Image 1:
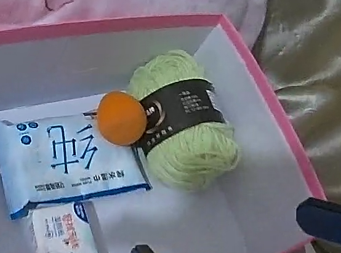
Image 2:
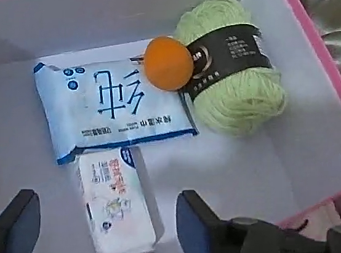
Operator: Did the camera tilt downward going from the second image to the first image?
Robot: no
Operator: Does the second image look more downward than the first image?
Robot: yes
